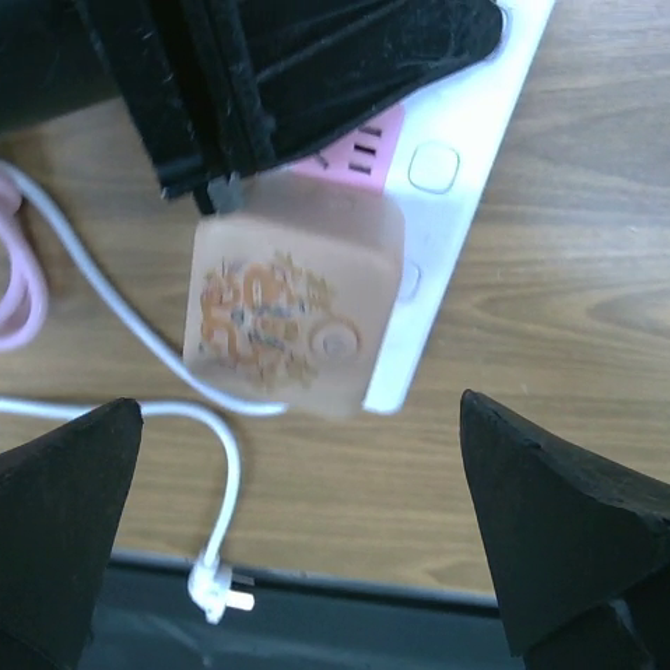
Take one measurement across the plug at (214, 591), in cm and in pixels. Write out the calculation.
Actual span ≈ 2.6 cm
Edge pixels: (198, 605), (233, 576)
Span in pixels = √((233 - 198)² + (605 - 576)²) = 45 px
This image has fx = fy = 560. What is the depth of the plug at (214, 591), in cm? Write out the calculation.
Distance from the camera = focal length · actual span / span in pixels = 560 · 2.6 / 45 = 32.4 cm
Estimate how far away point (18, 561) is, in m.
0.091
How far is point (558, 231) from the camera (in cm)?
21.8
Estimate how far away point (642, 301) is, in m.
0.226
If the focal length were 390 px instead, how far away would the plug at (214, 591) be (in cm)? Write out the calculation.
Distance from the camera = focal length · actual span / span in pixels = 390 · 2.6 / 45 = 22.5 cm
